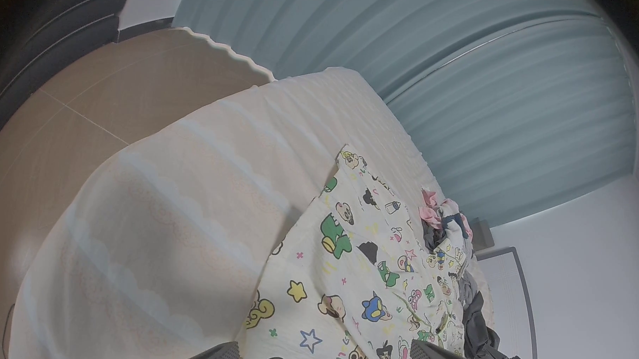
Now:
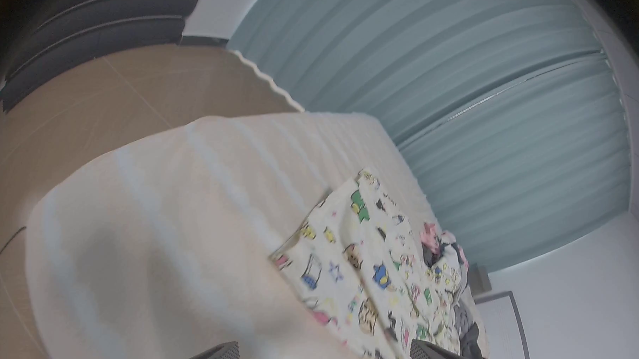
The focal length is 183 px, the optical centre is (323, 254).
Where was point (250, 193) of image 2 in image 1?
[170, 290]
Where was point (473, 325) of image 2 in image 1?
[478, 294]
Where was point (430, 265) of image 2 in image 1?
[432, 249]
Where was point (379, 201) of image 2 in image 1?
[367, 191]
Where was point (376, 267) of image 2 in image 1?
[365, 303]
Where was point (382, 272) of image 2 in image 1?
[374, 306]
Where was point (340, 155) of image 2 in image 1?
[308, 140]
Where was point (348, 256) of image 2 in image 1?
[326, 308]
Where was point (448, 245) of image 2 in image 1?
[451, 220]
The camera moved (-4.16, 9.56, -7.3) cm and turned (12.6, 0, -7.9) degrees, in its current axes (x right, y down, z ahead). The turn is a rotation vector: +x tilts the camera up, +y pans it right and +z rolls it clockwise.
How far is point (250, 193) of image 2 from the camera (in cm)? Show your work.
Same point in image 1: (170, 290)
Lens distortion: too large to triangulate
Depth by eye ~ 17.5 cm
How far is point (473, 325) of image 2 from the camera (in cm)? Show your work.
Same point in image 1: (478, 294)
Lens distortion: too large to triangulate
Depth by eye ~ 69.7 cm
